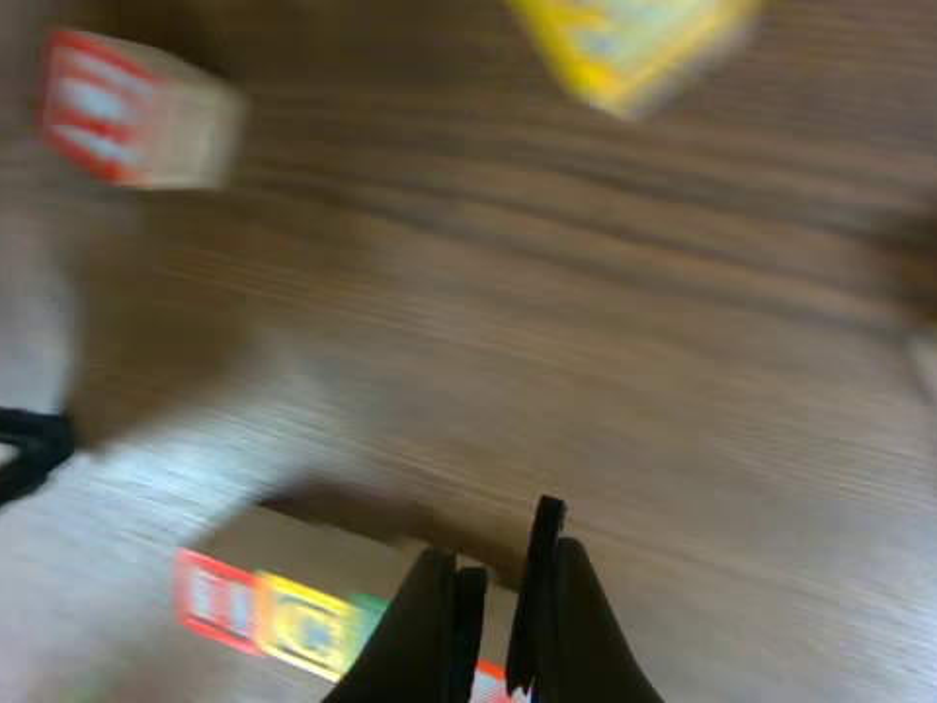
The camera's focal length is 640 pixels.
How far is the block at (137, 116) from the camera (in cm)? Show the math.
True size ≈ 3.6 cm
Edges: (122, 183), (154, 49)
Size in pixels = √((154 - 122)² + (183 - 49)²) = 138 px
Distance = focal length × true size / size in pixels = 640 × 3.6 / 138 = 16.7 cm
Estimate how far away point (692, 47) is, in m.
0.13
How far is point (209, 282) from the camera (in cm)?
19.9
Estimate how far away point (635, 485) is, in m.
0.17
